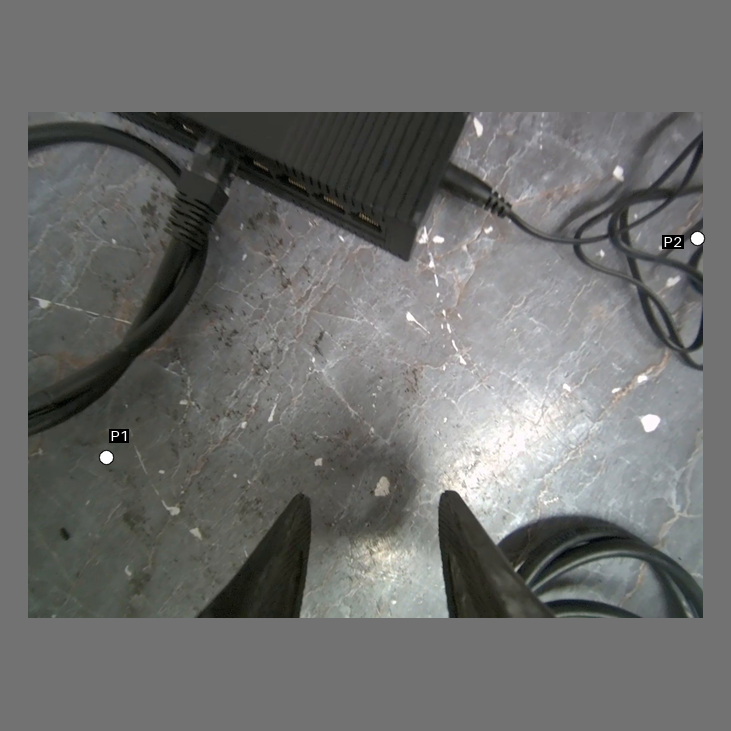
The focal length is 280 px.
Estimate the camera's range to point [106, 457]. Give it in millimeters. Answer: About 119 mm
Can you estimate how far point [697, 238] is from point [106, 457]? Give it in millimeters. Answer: About 257 mm
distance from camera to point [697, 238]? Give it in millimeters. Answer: About 112 mm
